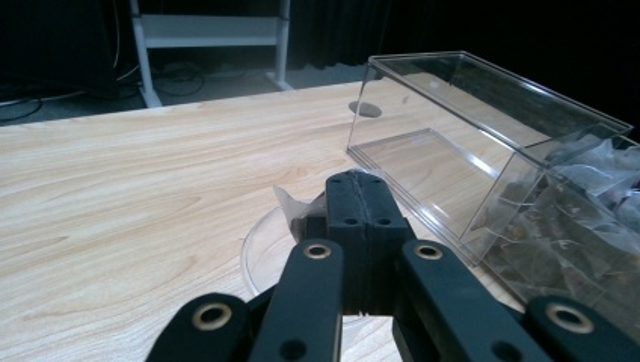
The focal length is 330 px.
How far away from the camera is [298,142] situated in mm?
383

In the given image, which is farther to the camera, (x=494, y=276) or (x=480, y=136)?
(x=494, y=276)

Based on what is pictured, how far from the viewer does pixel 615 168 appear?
23.1 cm

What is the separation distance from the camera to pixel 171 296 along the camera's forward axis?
217 mm

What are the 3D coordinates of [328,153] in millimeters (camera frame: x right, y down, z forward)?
(9, -33, 377)

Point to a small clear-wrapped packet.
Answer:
(298, 211)

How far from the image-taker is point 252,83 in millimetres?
1949

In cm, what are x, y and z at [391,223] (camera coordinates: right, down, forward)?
(1.8, 1.1, 8.3)

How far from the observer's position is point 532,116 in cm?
34.5

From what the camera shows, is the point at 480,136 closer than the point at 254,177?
Yes

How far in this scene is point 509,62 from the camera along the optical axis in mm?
987

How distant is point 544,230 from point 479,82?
21.9cm

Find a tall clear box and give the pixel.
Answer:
(485, 113)

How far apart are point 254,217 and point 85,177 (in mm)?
155

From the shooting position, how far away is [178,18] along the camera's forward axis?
58.72 inches

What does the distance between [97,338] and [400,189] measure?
26.4 cm

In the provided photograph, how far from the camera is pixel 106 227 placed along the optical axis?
0.820ft

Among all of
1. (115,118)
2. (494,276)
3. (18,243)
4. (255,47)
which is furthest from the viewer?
(255,47)

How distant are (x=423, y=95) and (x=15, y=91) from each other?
190.1 cm

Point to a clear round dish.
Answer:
(254, 251)
